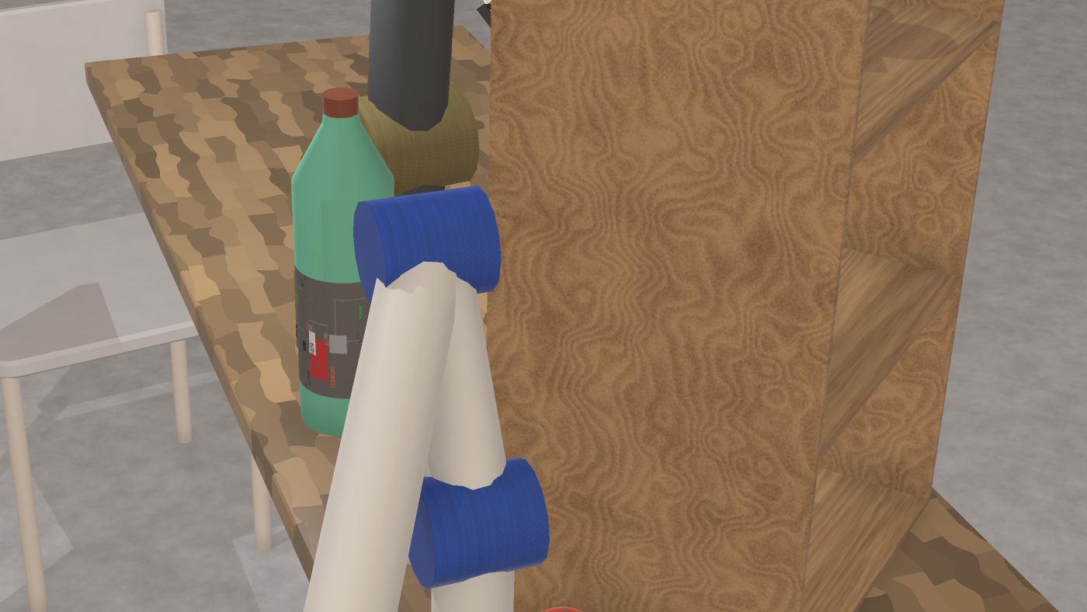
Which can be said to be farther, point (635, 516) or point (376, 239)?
point (635, 516)

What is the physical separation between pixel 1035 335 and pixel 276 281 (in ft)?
7.522

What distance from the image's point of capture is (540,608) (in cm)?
139.5

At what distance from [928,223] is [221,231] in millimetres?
860

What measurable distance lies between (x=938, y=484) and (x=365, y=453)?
2.350m

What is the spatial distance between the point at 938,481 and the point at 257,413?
6.244ft

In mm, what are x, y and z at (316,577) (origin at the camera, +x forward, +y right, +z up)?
(1065, -133, -158)

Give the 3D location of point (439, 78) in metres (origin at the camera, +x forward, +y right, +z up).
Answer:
(1.823, -0.104, 0.227)

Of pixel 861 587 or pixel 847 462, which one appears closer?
pixel 861 587

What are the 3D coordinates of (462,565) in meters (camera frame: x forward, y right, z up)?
(1.149, -0.051, -0.163)

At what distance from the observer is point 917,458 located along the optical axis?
1.551 meters

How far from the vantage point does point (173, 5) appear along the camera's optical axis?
5.510m

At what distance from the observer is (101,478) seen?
322.5cm

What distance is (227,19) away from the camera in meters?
5.417

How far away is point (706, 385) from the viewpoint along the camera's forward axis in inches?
48.63

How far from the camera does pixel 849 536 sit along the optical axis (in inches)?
59.51

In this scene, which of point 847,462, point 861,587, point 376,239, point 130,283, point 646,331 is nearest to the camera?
point 376,239

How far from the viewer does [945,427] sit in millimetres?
3456

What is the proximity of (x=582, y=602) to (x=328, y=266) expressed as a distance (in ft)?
1.256

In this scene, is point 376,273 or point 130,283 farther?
point 130,283

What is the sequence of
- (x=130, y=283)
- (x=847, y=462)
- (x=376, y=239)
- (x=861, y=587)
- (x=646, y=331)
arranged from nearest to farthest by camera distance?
1. (x=376, y=239)
2. (x=646, y=331)
3. (x=861, y=587)
4. (x=847, y=462)
5. (x=130, y=283)

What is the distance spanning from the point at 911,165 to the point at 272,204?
86.8 cm

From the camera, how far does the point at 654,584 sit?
1329 mm
